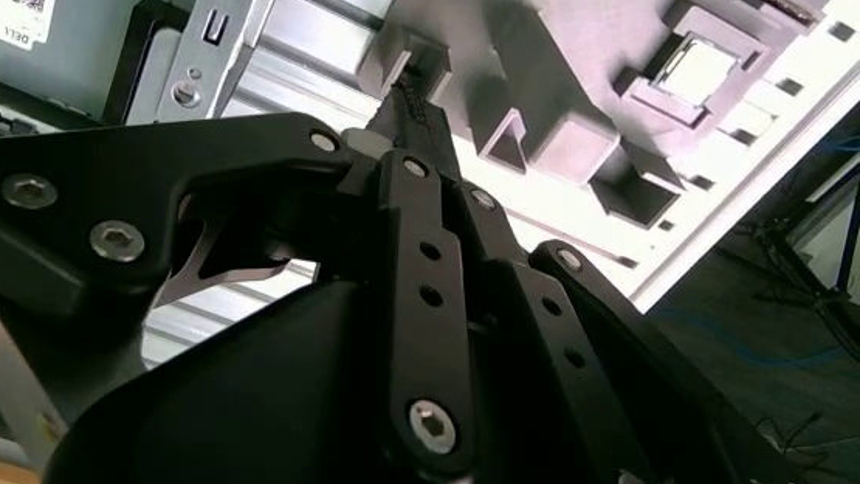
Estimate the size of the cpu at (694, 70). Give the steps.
True size ≈ 3.4 cm
Edges: (677, 96), (712, 45)
Size in pixels = sqrt((712 - 677)^2 + (96 - 45)^2) = 62 px
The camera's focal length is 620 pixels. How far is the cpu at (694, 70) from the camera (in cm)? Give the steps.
Depth = focal length * true size / size in pixels = 620 * 3.4 / 62 = 34.0 cm
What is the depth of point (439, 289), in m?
0.089
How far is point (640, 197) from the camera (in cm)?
39.7
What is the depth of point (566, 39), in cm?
36.1
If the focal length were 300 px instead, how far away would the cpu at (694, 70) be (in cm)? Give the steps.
Depth = focal length * true size / size in pixels = 300 * 3.4 / 62 = 16.5 cm
